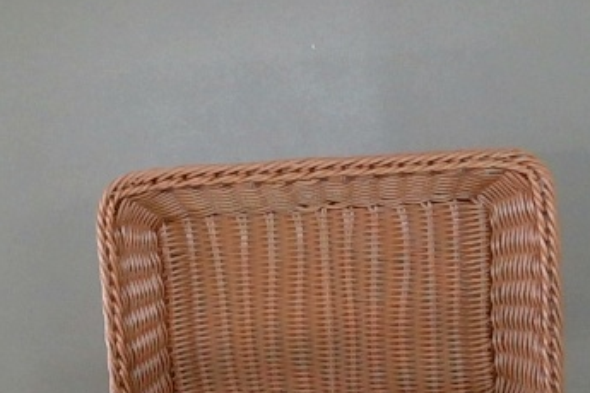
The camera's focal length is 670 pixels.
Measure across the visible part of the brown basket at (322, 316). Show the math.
Physical size ≈ 33.4 cm
Edge pixels: (106, 328), (560, 306)
Apparent size = √((560 - 106)² + (328 - 306)²) = 455 px
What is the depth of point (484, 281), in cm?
54.8
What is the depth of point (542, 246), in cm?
48.0
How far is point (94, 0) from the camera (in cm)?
54.3
